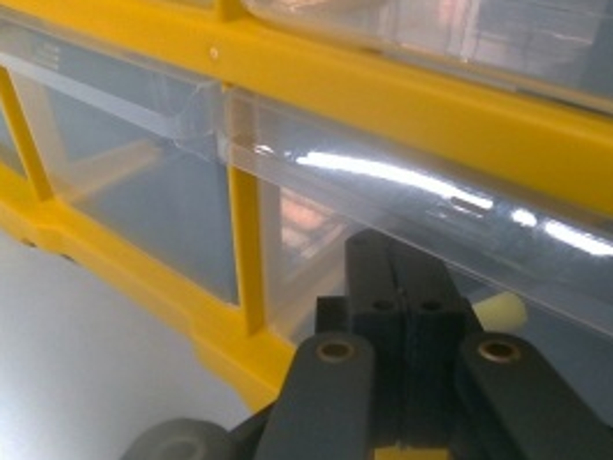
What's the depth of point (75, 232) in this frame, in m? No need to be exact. 0.20 metres
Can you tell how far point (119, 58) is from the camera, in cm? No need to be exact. 13 centimetres
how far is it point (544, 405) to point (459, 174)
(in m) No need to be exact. 0.04 metres
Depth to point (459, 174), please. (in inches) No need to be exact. 3 inches
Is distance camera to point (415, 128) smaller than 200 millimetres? Yep
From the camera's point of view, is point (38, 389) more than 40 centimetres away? Nope
